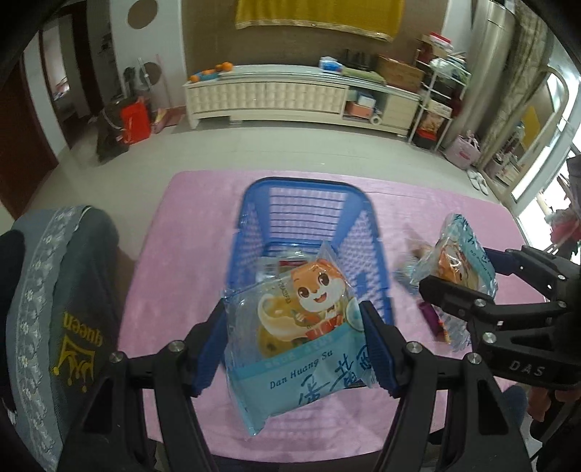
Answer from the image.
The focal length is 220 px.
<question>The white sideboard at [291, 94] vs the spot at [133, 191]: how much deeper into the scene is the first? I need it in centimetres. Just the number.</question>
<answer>21.0</answer>
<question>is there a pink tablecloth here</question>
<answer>Yes</answer>
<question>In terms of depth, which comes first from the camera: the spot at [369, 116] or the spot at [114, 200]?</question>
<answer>spot at [114, 200]</answer>
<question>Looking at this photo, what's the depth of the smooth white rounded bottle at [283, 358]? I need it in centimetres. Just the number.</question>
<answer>Smooth white rounded bottle not visible</answer>
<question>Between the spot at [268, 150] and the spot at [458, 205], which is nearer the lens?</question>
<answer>spot at [458, 205]</answer>
